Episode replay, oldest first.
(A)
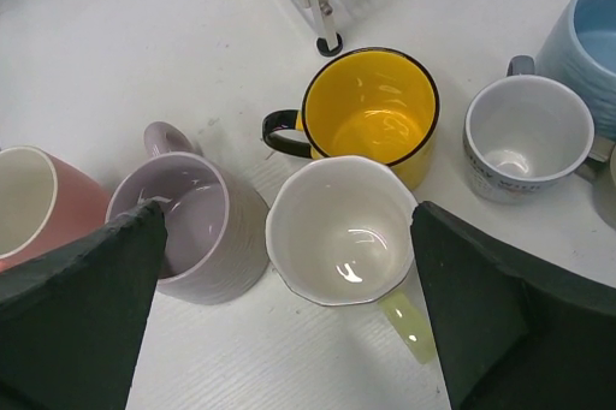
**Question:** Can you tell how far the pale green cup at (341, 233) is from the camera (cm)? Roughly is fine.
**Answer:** 35 centimeters

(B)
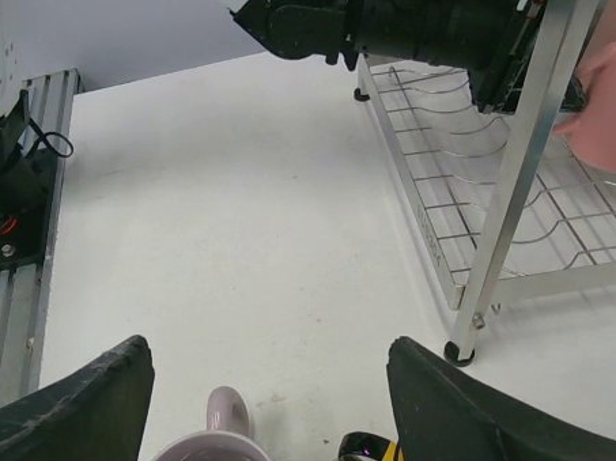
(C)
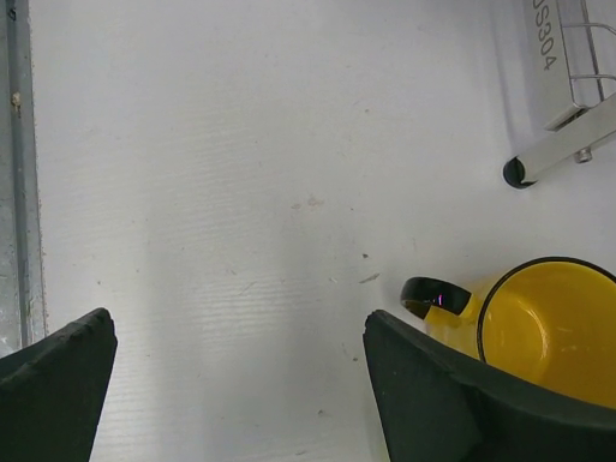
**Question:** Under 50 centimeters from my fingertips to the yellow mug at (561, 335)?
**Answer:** yep

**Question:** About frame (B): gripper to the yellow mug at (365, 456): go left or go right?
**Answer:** right

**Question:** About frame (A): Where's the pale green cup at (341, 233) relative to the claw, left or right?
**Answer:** right

